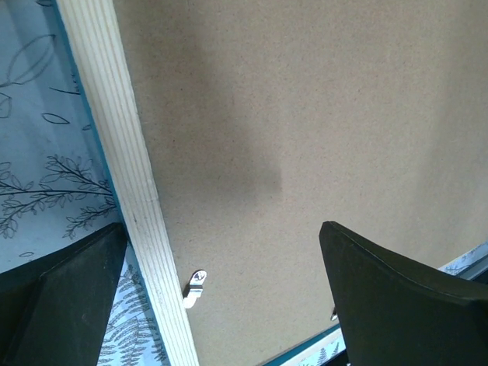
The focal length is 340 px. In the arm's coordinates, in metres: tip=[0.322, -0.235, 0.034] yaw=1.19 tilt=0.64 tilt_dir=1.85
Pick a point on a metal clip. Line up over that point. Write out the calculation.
Metal clip: pixel (193, 291)
Spot straight below the gripper: (204, 203)
Gap right in the picture ≈ -0.008 m
Gap up in the picture ≈ -0.057 m
Picture right, in the arm's axes = (cos(yaw), sin(yaw)) = (cos(1.19), sin(1.19)) = (0.372, 0.928)
Picture up, in the arm's axes = (-sin(yaw), cos(yaw)) = (-0.928, 0.372)
Move = gap right * picture right + gap up * picture up = -0.008 * (0.372, 0.928) + (-0.057) * (-0.928, 0.372) = (0.050, -0.029) m
New position = tip + move = (0.322, -0.235) + (0.050, -0.029) = (0.372, -0.264) m
Distance to move = sqrt(0.050^2 + (-0.029)^2) = 0.058 m
Lined up before the move (within 0.02 m)? 0.058 >= 0.02, so no
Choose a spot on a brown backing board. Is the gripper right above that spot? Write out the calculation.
Brown backing board: pixel (336, 106)
Spot straight below the gripper: (204, 203)
Gap right in the picture ≈ 0.080 m
Gap up in the picture ≈ 0.039 m
Picture right, in the arm's axes = (cos(yaw), sin(yaw)) = (cos(1.19), sin(1.19)) = (0.372, 0.928)
Picture up, in the arm's axes = (-sin(yaw), cos(yaw)) = (-0.928, 0.372)
Move = gap right * picture right + gap up * picture up = 0.080 * (0.372, 0.928) + 0.039 * (-0.928, 0.372) = (-0.006, 0.089) m
New position = tip + move = (0.322, -0.235) + (-0.006, 0.089) = (0.316, -0.146) m
Distance to move = sqrt((-0.006)^2 + 0.089^2) = 0.089 m
Lined up (within 0.02 m)? 0.089 >= 0.02, so no
